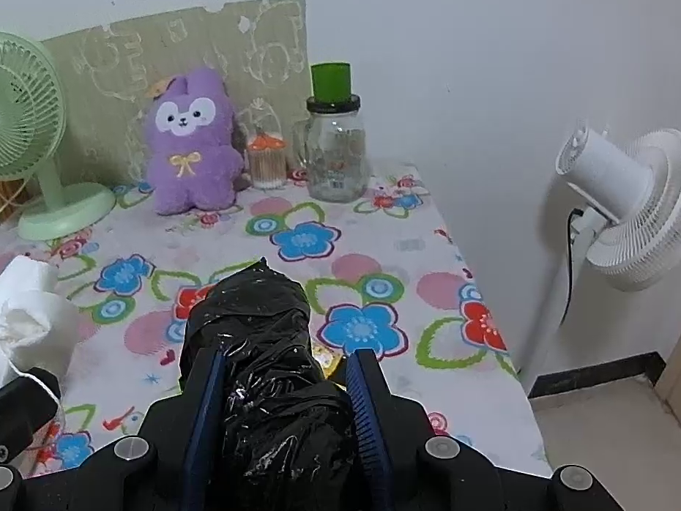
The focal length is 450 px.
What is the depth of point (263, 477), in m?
0.088
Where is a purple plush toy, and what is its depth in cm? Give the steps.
Pixel: (192, 168)
Edges: (149, 144), (230, 136)
Span in pixels = sqrt((230 - 149)**2 + (144 - 136)**2) = 81 px
Real span ~ 12.1 cm
Depth = focal length * real span / span in pixels = 450 * 12.1 / 81 = 67.2 cm
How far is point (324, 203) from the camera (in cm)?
63.0
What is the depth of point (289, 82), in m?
0.688
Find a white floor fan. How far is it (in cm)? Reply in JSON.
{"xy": [648, 194], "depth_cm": 53.5}
